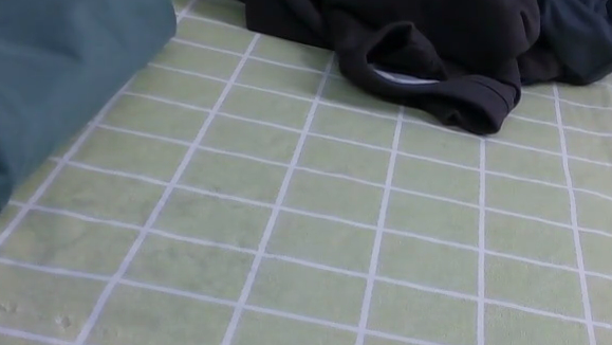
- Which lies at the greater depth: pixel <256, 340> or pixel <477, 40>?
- pixel <477, 40>
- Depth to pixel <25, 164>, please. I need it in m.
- 0.394 metres
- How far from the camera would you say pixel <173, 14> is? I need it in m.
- 0.565 metres
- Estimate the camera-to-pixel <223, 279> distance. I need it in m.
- 0.387 metres
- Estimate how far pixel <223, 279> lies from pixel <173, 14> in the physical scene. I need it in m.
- 0.225 metres
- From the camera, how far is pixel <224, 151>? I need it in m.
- 0.476 metres
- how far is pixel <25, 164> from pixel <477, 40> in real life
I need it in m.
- 0.274 metres
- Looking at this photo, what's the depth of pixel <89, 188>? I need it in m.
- 0.429 metres
